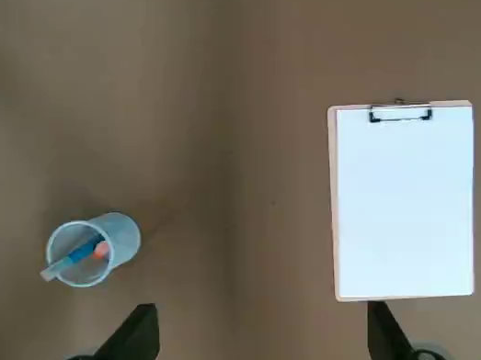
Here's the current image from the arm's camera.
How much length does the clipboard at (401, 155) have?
31.6cm.
